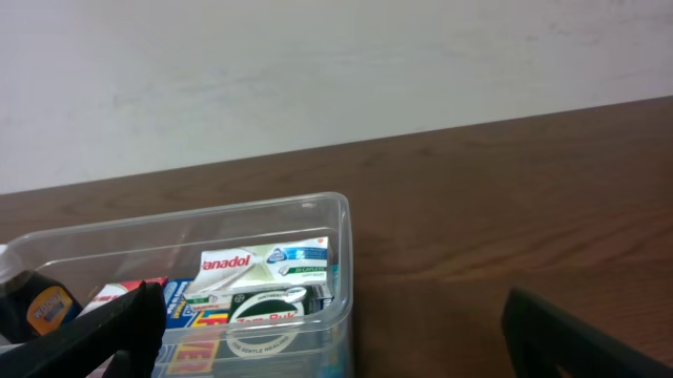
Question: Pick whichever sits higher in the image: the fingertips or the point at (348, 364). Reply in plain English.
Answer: The fingertips are higher in the image.

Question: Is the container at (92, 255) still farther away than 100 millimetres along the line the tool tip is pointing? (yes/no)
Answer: Yes

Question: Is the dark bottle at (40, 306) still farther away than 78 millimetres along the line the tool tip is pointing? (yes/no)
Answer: Yes

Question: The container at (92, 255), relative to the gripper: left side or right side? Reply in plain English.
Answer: left

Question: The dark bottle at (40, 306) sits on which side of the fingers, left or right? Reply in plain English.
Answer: My answer: left.

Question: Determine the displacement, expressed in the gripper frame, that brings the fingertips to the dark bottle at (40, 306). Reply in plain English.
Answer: You'd move 271 millimetres left, 158 millimetres down and 164 millimetres forward.

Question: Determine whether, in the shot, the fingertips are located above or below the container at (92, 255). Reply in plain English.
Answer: In the shot, the fingertips are below the container at (92, 255).

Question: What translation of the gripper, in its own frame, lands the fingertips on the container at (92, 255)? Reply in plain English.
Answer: The fingertips will meet the container at (92, 255) after a gripper-frame move of 244 millimetres left, 132 millimetres down and 207 millimetres forward.

